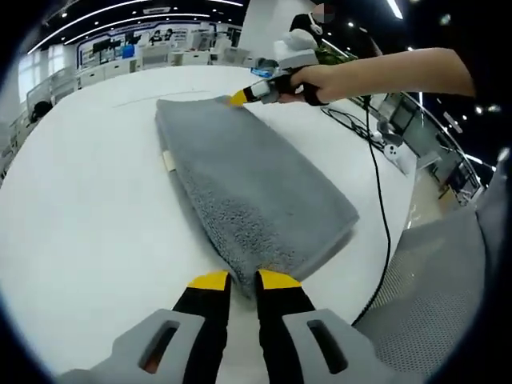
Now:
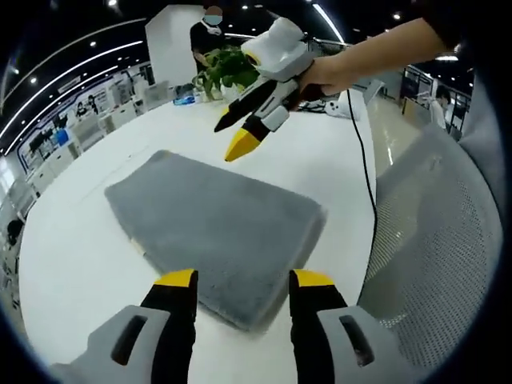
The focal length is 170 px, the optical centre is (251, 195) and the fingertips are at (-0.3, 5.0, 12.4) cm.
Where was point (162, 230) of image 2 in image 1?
[203, 158]
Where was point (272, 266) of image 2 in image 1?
[303, 246]
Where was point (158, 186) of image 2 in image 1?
[213, 122]
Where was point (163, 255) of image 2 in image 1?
[195, 178]
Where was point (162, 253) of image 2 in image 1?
[196, 176]
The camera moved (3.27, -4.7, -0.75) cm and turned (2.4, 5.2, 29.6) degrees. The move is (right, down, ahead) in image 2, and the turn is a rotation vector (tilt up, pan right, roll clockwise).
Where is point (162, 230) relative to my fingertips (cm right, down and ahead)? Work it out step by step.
Same point in image 1: (203, 158)
Lens distortion: too large to triangulate
Depth by eye ≈ 21.5 cm
Right of the camera ≈ -12.6 cm
Down from the camera ≈ 5.0 cm
Offset = (right, down, depth) − fingertips = (-12.6, 5.0, 21.5) − (-0.3, 5.0, 12.4) = (-12.3, 0.0, 9.1) cm
Is that point where the fingertips would close? no
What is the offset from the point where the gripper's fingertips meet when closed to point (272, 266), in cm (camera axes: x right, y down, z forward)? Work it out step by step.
Same point in image 1: (303, 246)
Lens distortion: too large to triangulate
Depth by eye ≈ 17.2 cm
Right of the camera ≈ 2.3 cm
Down from the camera ≈ 7.7 cm
Offset = (right, down, depth) − fingertips = (2.3, 7.7, 17.2) − (-0.3, 5.0, 12.4) = (2.6, 2.7, 4.8) cm
Is that point where the fingertips would close? no
